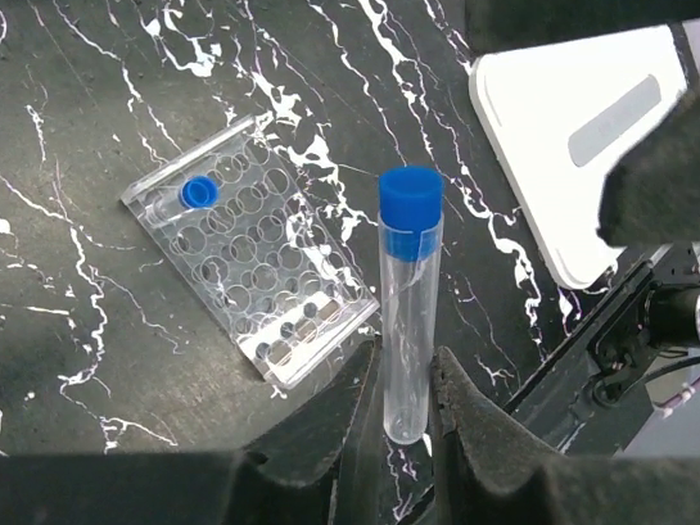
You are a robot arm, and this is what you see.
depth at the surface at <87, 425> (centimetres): 29
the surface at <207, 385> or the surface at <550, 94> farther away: surface at <550, 94>
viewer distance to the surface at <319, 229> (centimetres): 36
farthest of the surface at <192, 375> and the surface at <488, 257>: surface at <488, 257>
